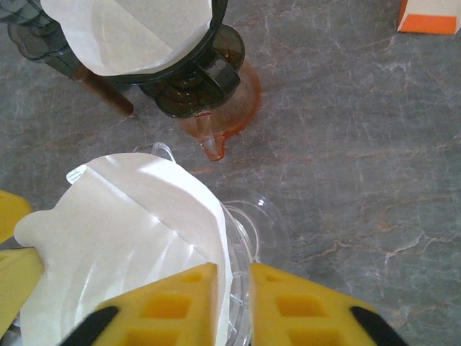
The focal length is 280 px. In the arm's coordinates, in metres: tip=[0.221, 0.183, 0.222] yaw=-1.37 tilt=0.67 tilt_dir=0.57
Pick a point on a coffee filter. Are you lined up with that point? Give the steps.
Coffee filter: at (137, 223)
Where the gripper would land if lowered vertically: (288, 235)
Offset right in the picture ≈ -0.063 m
Offset up in the picture ≈ 0.016 m
Picture right, in the arm's axes = (cos(yaw), sin(yaw)) = (cos(-1.37), sin(-1.37)) = (0.199, -0.980)
Picture up, in the arm's axes = (-sin(yaw), cos(yaw)) = (0.980, 0.199)
Move = offset right × picture right + offset up × picture up = -0.063 × (0.199, -0.980) + 0.016 × (0.980, 0.199) = (0.003, 0.065) m
Goal = tip + move = (0.221, 0.183) + (0.003, 0.065) = (0.224, 0.248) m
Distance to move = √(0.003² + 0.065²) = 0.065 m
Lined up (within 0.02 m)? 0.065 ≥ 0.02, so no
